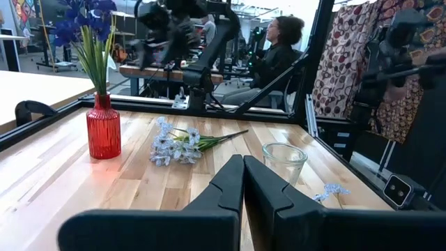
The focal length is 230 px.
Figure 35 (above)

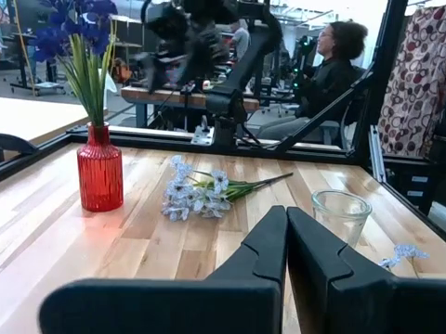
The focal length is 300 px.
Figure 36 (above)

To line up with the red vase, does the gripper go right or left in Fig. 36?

left

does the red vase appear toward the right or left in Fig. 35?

left

